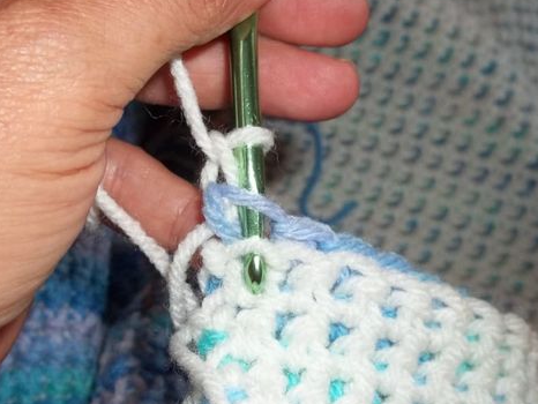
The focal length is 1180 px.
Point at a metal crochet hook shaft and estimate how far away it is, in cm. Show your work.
Position in the image: (249, 152)
Endpoints: (243, 21), (256, 291)
Span in pixels = √((256 − 243)² + (291 − 21)²) = 270 px
Physical span ≈ 4.9 cm
Depth = focal length × physical span ÷ span in pixels = 1180 × 4.9 ÷ 270 = 21.4 cm
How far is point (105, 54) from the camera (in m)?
0.20
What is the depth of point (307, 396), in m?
0.20
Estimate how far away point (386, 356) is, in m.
0.20
